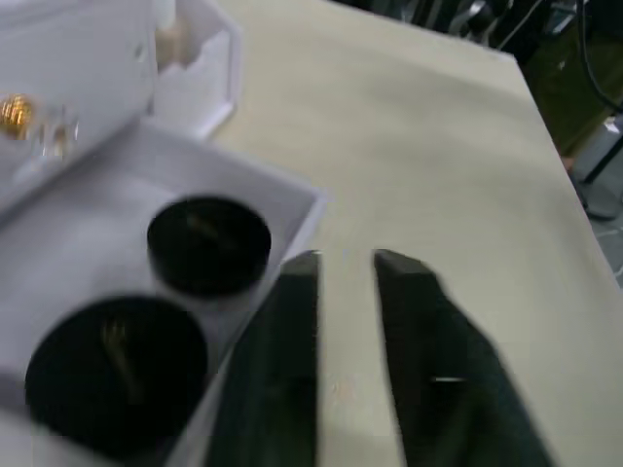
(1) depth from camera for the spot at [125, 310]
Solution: 5 inches
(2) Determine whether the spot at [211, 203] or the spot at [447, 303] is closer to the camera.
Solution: The spot at [447, 303]
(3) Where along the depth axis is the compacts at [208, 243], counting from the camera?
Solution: 6 inches
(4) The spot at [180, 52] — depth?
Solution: 9 inches
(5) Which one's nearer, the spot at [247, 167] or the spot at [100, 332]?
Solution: The spot at [100, 332]
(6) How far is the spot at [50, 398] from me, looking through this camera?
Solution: 4 inches
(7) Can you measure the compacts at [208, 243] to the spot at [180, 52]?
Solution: 6 inches
